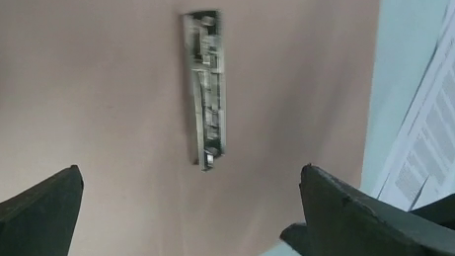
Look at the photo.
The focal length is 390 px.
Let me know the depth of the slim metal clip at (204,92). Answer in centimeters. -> roughly 25.0 cm
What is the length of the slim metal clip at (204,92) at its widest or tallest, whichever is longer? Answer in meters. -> roughly 0.105 m
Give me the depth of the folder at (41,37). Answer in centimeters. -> roughly 17.9 cm
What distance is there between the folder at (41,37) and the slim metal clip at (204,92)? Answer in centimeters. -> roughly 10.8 cm
